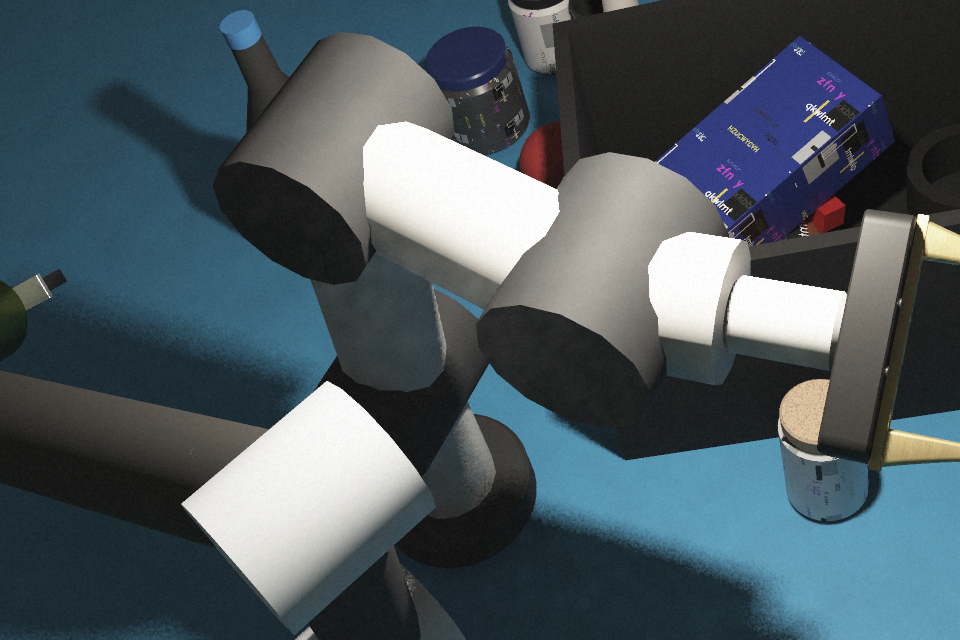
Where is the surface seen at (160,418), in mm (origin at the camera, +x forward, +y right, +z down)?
(673, -164, 50)

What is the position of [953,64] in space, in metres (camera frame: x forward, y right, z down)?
(1.135, 0.409, -0.220)

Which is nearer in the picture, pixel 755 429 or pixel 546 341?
pixel 546 341

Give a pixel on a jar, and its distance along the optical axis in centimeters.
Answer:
(480, 88), 129.1 centimeters

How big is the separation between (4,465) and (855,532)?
0.61 m

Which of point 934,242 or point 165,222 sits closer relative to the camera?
point 934,242

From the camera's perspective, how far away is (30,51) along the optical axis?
1697 millimetres

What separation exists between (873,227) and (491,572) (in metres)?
0.51

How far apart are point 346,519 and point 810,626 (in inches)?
19.26

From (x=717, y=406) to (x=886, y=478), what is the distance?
140 mm

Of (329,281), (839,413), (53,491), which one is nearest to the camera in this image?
(839,413)

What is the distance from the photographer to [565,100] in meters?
1.05

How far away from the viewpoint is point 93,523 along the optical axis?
1184 millimetres

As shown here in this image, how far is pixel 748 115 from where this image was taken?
41.63 inches

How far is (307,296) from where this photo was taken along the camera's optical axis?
1295 millimetres

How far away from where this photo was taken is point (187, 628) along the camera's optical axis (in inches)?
42.87

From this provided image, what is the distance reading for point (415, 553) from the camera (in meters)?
1.05

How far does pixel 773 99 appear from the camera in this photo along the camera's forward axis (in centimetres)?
105.4
